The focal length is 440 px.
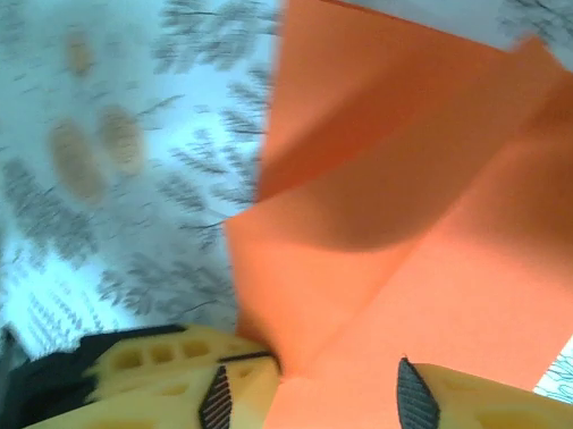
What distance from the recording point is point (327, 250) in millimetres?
135

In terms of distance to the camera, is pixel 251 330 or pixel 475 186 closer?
pixel 475 186

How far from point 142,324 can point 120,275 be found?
0.028 metres

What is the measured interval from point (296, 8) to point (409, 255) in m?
0.074

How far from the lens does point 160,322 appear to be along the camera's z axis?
0.719ft

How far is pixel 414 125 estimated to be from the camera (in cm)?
10.9

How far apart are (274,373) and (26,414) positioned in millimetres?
82

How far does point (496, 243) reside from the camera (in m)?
0.107

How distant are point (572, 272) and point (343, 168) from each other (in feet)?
0.206

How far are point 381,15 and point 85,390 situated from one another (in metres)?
0.144

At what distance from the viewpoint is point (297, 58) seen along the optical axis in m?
0.123

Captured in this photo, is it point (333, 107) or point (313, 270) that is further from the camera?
point (313, 270)

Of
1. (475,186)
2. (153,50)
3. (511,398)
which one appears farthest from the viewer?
(153,50)

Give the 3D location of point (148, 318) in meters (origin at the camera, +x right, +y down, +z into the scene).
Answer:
(-0.069, 0.052, 0.225)

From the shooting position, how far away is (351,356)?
15.1cm

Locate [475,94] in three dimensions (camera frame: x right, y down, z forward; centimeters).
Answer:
(4.3, -2.7, 9.8)

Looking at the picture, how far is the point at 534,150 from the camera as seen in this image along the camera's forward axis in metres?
0.095

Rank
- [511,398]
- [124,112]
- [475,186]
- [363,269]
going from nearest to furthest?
[511,398] → [475,186] → [363,269] → [124,112]

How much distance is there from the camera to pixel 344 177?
125 millimetres

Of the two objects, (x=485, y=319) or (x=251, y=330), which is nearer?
(x=485, y=319)

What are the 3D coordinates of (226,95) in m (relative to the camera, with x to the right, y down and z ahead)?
(-0.019, -0.038, 0.143)

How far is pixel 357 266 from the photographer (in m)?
0.132

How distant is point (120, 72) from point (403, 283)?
128mm
